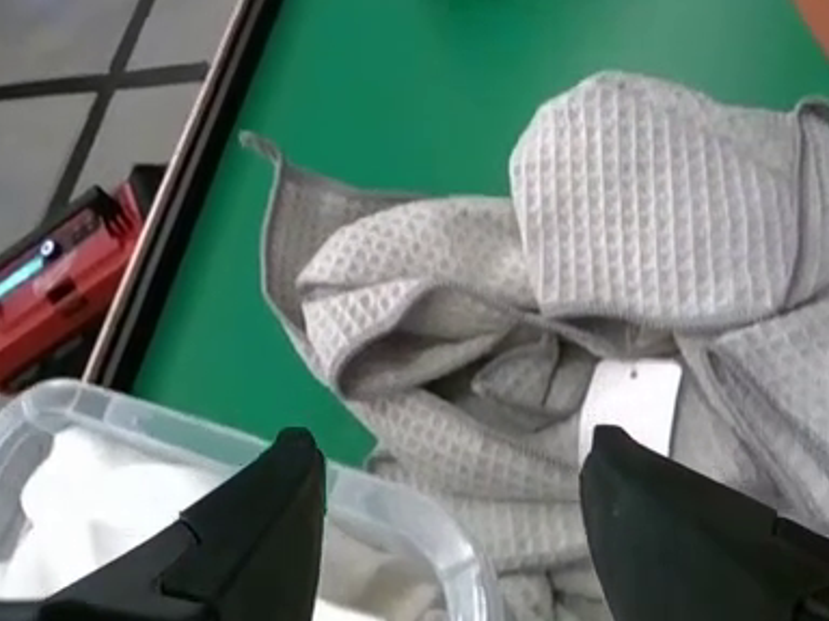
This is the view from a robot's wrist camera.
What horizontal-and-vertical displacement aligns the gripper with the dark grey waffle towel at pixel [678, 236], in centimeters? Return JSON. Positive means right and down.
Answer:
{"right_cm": 10.6, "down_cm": 0.0}
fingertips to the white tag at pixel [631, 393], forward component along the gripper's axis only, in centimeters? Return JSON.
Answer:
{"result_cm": 16.1}
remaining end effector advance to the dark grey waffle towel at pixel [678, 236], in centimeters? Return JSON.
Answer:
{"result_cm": 18.1}
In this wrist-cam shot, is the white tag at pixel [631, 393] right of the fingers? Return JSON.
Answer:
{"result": true}
